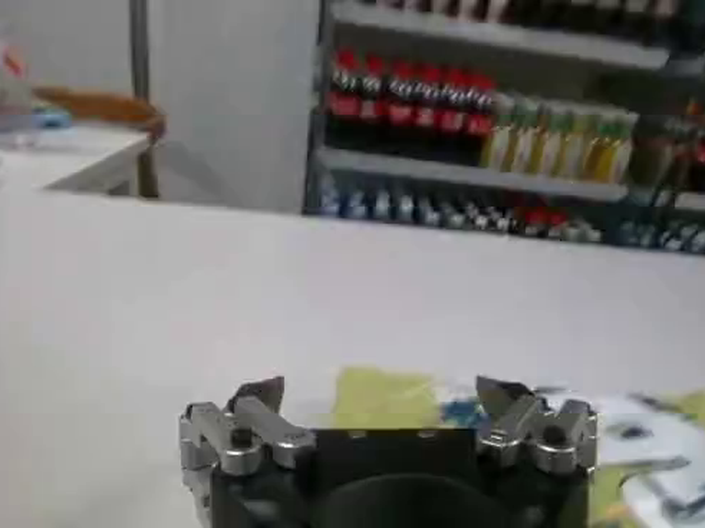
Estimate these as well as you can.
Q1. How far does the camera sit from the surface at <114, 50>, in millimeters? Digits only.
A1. 1677

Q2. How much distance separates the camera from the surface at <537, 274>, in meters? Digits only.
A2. 0.520

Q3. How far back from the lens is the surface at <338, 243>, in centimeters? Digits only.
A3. 53.1

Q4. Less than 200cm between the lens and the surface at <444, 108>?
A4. yep

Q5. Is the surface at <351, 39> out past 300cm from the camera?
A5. nope

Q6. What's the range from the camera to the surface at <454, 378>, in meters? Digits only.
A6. 0.330

